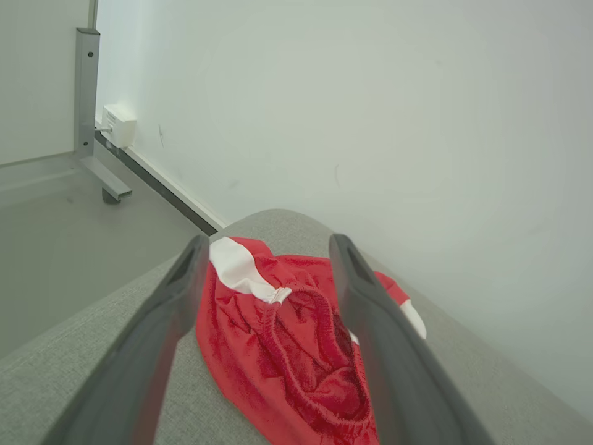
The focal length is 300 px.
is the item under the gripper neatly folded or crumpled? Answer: it's lying there crumpled.
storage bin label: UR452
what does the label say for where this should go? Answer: it should go in the bin labelled UR452.
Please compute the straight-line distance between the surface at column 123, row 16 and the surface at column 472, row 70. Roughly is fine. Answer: 31 inches
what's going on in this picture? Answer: two gripper fingers are over a red and white piece of fabric on a grey surface next to a pale wall.
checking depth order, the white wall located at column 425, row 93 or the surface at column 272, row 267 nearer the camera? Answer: the surface at column 272, row 267
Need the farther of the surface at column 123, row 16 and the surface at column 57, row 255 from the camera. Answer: the surface at column 123, row 16
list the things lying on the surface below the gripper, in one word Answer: clothing
